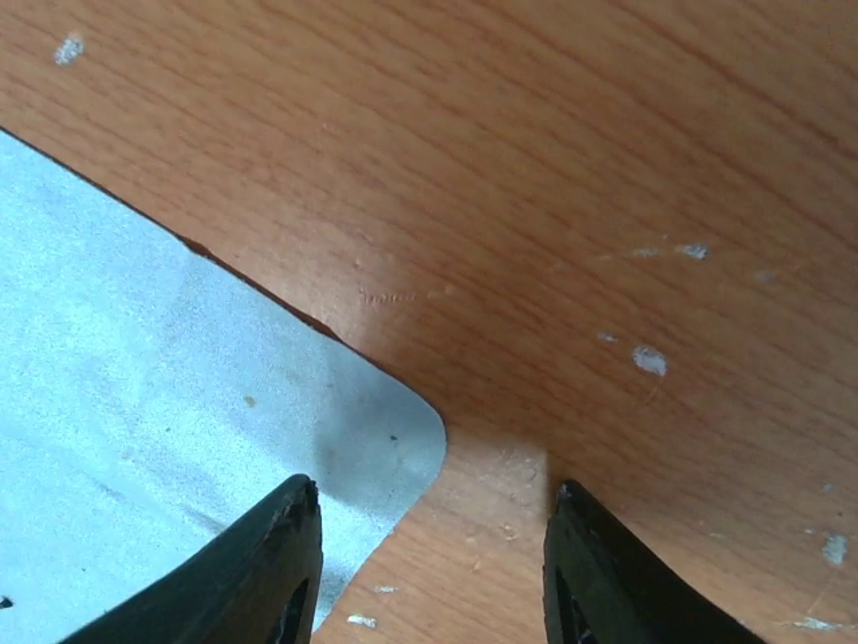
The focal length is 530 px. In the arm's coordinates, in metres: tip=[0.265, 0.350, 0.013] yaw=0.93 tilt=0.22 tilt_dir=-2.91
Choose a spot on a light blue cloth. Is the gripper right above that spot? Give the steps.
Light blue cloth: pixel (165, 395)
Where the gripper would land: (439, 488)
Offset right in the picture ≈ -0.053 m
Offset up in the picture ≈ 0.016 m
Picture right, in the arm's axes = (cos(yaw), sin(yaw)) = (cos(0.93), sin(0.93)) = (0.598, 0.802)
Picture up, in the arm's axes = (-sin(yaw), cos(yaw)) = (-0.802, 0.598)
Move = offset right * picture right + offset up * picture up = -0.053 * (0.598, 0.802) + 0.016 * (-0.802, 0.598) = (-0.045, -0.033) m
Target = tip + move = (0.265, 0.350) + (-0.045, -0.033) = (0.220, 0.317) m
Length of the move = sqrt((-0.045)^2 + (-0.033)^2) = 0.056 m
Lined up (within 0.02 m)? 0.056 >= 0.02, so no
